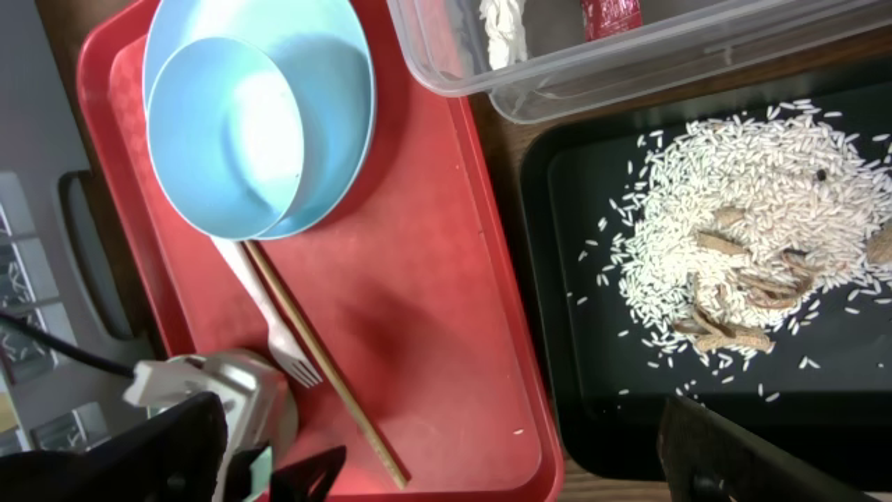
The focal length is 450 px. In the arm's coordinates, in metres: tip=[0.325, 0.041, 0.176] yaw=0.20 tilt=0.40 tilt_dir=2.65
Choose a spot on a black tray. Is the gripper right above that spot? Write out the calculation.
Black tray: pixel (825, 423)
Spot straight below the gripper: (533, 269)
Offset right in the image ≈ 0.150 m
Offset up in the image ≈ -0.077 m
Image right, in the arm's axes = (cos(yaw), sin(yaw)) = (cos(0.20), sin(0.20)) = (0.980, 0.199)
Image up, in the arm's axes = (-sin(yaw), cos(yaw)) = (-0.199, 0.980)
Move = offset right * image right + offset up * image up = 0.150 * (0.980, 0.199) + (-0.077) * (-0.199, 0.980) = (0.162, -0.046) m
New position = tip + move = (0.325, 0.041) + (0.162, -0.046) = (0.487, -0.005) m
Distance to move = sqrt(0.162^2 + (-0.046)^2) = 0.168 m
Lined up (within 0.02 m)? 0.168 >= 0.02, so no
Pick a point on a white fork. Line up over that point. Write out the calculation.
White fork: pixel (286, 350)
Spot straight below the gripper: (533, 269)
Offset right in the image ≈ -0.181 m
Offset up in the image ≈ -0.082 m
Image right, in the arm's axes = (cos(yaw), sin(yaw)) = (cos(0.20), sin(0.20)) = (0.980, 0.199)
Image up, in the arm's axes = (-sin(yaw), cos(yaw)) = (-0.199, 0.980)
Move = offset right * image right + offset up * image up = -0.181 * (0.980, 0.199) + (-0.082) * (-0.199, 0.980) = (-0.161, -0.116) m
New position = tip + move = (0.325, 0.041) + (-0.161, -0.116) = (0.164, -0.075) m
Distance to move = sqrt((-0.161)^2 + (-0.116)^2) = 0.198 m
Lined up to begin with (within 0.02 m)? 0.198 >= 0.02, so no
